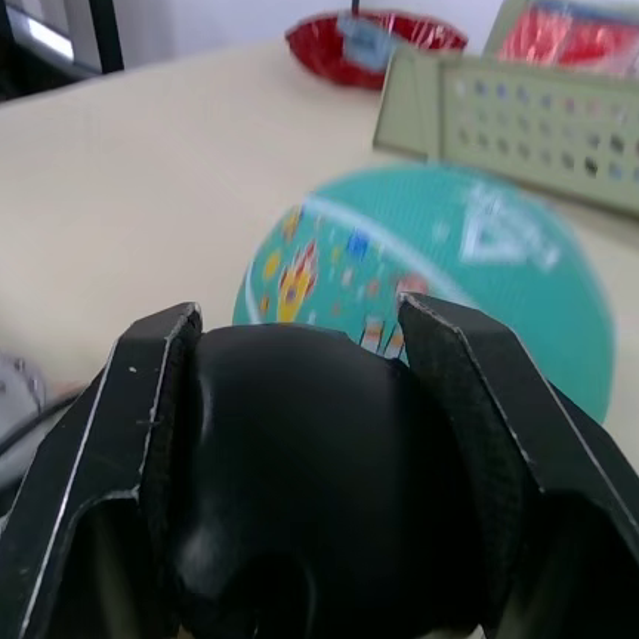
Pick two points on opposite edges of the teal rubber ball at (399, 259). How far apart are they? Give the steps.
Actual size ≈ 14.5 cm
Opposite edges: (276, 226), (612, 316)
Size in pixels = √((612 − 276)² + (316 − 226)²) = 348 px
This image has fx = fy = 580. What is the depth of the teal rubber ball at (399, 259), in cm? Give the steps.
Distance from the camera = focal length × actual size ÷ size in pixels = 580 × 14.5 ÷ 348 = 24.2 cm
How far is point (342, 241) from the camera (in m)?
0.232
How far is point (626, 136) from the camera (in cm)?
45.3
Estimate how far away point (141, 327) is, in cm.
8.1
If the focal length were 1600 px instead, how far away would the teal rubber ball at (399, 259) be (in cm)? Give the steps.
Distance from the camera = focal length × actual size ÷ size in pixels = 1600 × 14.5 ÷ 348 = 66.7 cm
